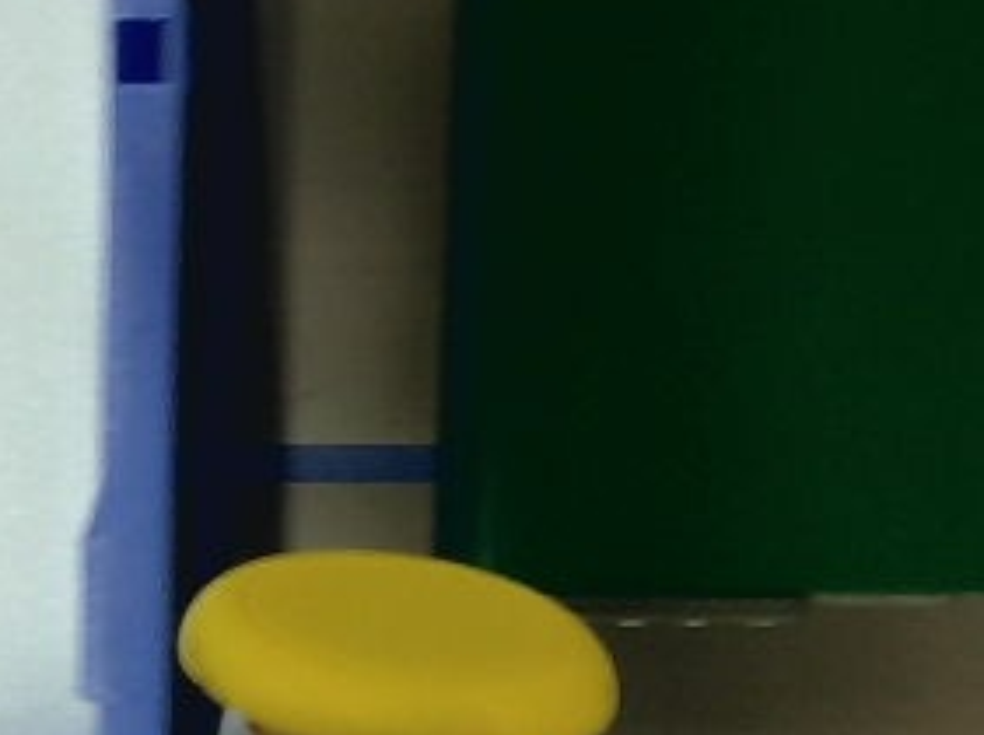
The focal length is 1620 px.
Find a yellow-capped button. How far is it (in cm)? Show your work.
Position in the image: (390, 673)
Edge pixels: (194, 675), (614, 675)
Apparent size = 614 − 194 = 420 px
Actual size ≈ 3.8 cm
Depth = focal length × actual size ÷ apparent size = 1620 × 3.8 ÷ 420 = 14.7 cm
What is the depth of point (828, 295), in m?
0.34
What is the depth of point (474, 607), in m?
0.16
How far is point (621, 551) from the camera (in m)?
0.35
